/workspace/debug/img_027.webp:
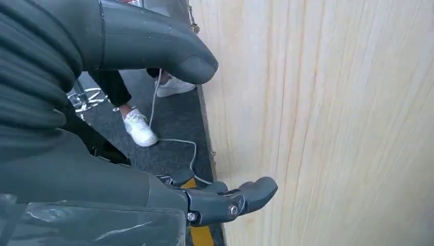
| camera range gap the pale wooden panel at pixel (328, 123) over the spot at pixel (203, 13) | 0.08 metres |
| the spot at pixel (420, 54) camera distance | 0.18 metres |
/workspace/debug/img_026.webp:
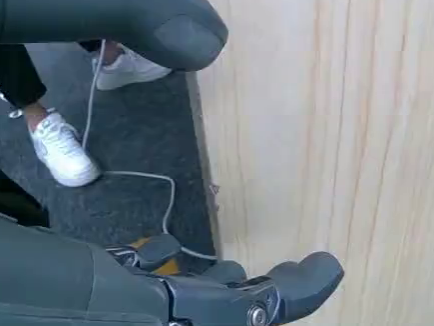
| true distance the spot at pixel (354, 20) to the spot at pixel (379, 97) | 0.04 metres |
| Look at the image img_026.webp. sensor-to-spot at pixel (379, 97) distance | 0.17 metres |
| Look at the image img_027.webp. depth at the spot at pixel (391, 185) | 0.30 metres |
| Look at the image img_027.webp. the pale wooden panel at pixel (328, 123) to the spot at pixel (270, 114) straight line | 0.06 metres |
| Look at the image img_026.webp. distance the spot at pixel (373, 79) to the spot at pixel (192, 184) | 0.80 metres |
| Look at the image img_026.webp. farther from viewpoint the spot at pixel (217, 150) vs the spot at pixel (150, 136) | The spot at pixel (150, 136) |
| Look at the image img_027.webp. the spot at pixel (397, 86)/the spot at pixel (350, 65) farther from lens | The spot at pixel (397, 86) |
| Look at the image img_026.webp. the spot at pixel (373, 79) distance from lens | 0.16 metres |
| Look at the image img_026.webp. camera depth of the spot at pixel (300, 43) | 0.14 metres |
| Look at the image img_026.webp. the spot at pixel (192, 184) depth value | 0.95 metres |
